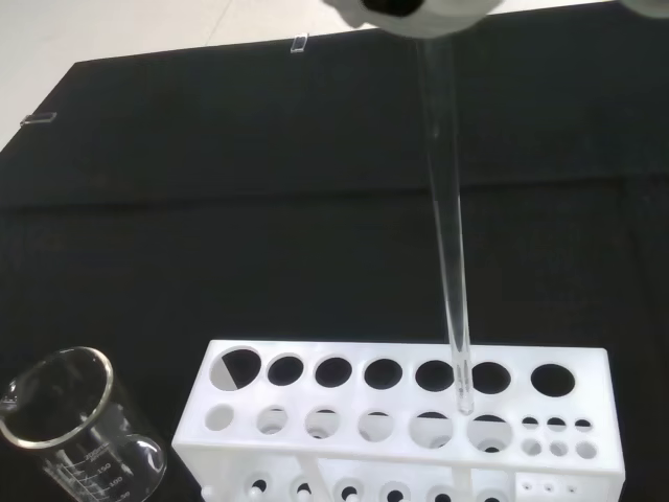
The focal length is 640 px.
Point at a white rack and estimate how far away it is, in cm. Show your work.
Pixel: (251, 443)
Edges: (180, 420), (617, 420)
Size in pixels = 617 - 180 = 437 px
Actual size ≈ 22.9 cm
Depth = focal length × actual size / size in pixels = 640 × 22.9 / 437 = 33.5 cm
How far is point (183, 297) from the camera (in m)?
0.553
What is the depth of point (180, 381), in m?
0.489
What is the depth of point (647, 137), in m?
0.593
